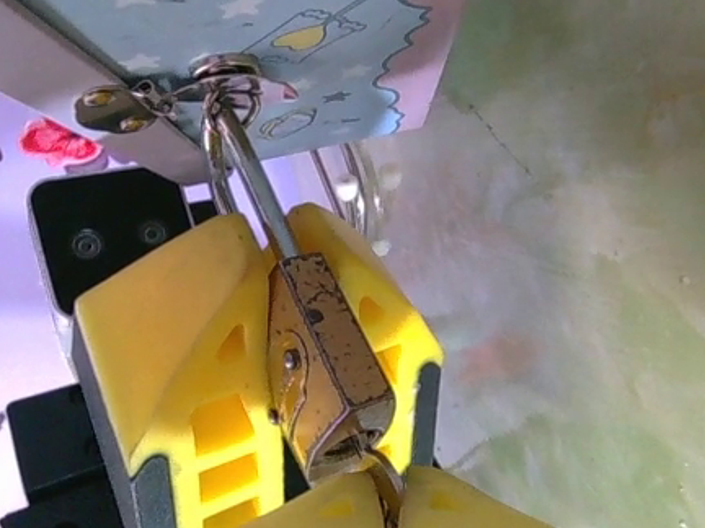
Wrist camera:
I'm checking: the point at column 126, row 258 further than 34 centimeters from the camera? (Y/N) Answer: N
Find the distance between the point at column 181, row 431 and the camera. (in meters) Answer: Roughly 0.098 meters.
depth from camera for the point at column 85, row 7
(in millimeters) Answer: The point at column 85, row 7 sits about 81 millimeters away.
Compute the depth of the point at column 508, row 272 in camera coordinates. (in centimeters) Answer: Its depth is about 17.7 centimeters.
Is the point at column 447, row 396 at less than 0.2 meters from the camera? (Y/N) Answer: N
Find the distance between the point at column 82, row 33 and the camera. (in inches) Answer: I'd say 3.4 inches.
